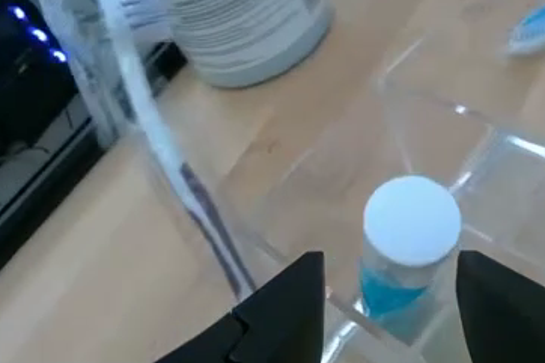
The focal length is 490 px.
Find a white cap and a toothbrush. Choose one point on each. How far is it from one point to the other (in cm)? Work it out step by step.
White cap: pixel (410, 216), depth ≈ 12.2 cm
Toothbrush: pixel (544, 26), depth ≈ 26.9 cm
Gap in the image plane ≈ 13.4 cm
Depth gap = 26.9 − 12.2 = 14.7 cm
Distance = √(gap in the image plane² + depth gap²) = √(13.4² + 14.7²) = 19.9 cm
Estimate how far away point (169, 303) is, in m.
0.243
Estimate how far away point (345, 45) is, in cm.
32.2
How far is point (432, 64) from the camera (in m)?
0.282
